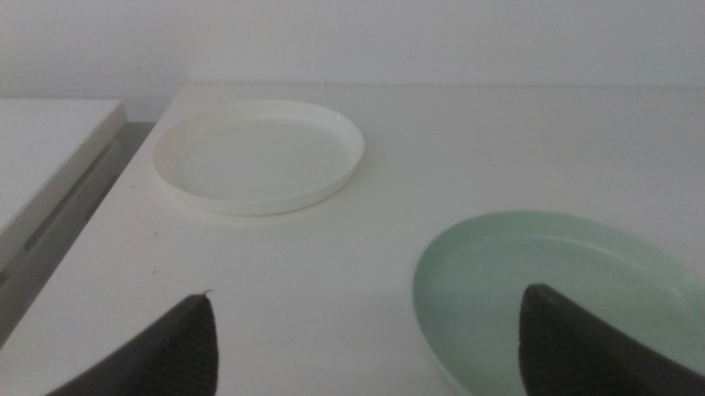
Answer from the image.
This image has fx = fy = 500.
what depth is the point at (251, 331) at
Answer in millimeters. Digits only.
300
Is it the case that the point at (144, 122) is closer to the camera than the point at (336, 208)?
No.
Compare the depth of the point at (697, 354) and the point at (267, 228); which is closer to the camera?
point at (697, 354)
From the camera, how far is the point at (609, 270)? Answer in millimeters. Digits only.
348
